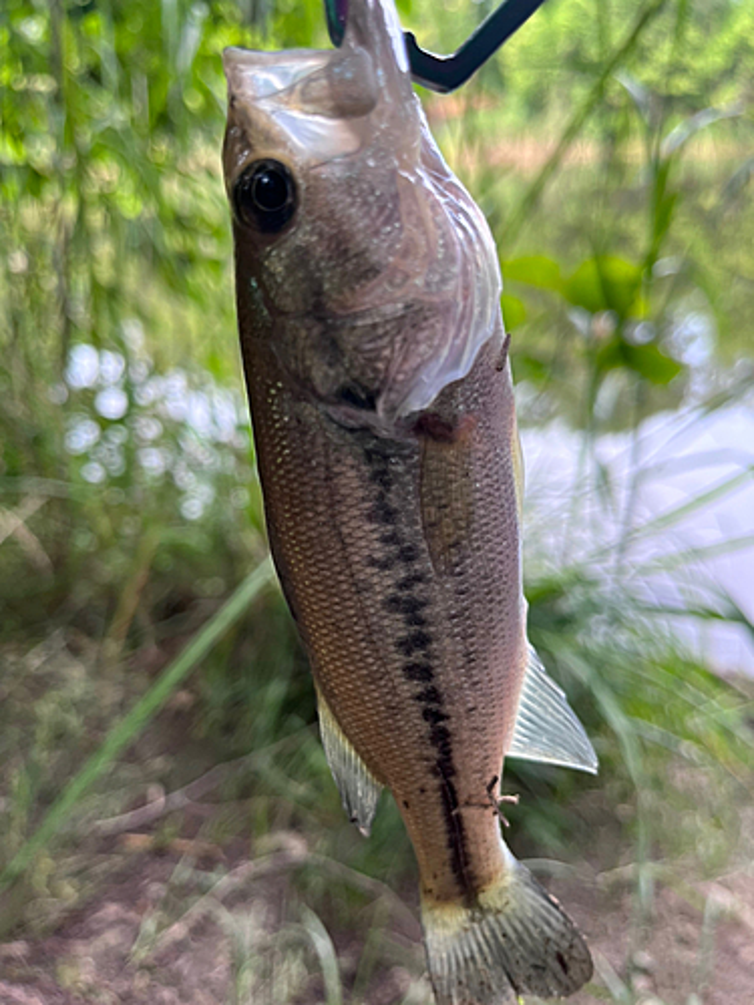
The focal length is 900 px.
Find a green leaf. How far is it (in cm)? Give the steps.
Pixel: (640, 360)
Edge pixels: (600, 350), (680, 370)
Apparent size = sqrt((680 - 600)^2 + (370 - 350)^2) = 82 px
Physical size ≈ 6.0 cm
Distance = focal length * physical size / apparent size = 900 * 6.0 / 82 = 65.9 cm
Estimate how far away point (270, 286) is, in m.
0.325
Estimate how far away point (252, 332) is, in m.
0.325
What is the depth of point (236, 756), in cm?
76.4
